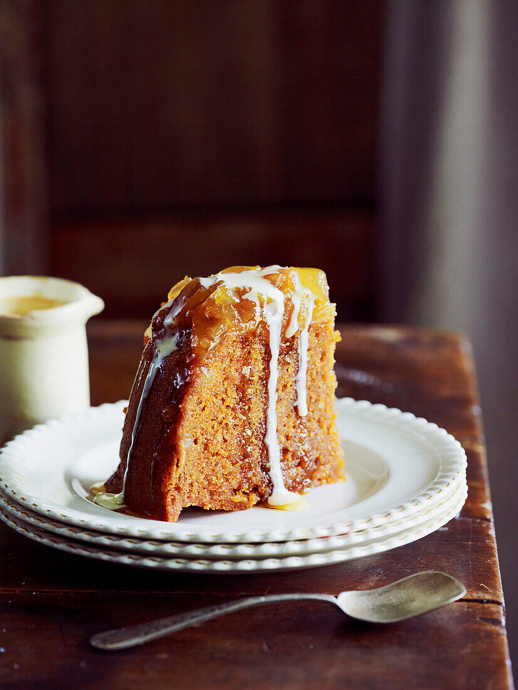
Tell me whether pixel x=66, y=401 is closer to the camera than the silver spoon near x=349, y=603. nope
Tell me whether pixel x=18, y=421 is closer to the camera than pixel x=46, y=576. nope
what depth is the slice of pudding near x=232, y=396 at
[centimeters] 52.8
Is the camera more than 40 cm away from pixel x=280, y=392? yep
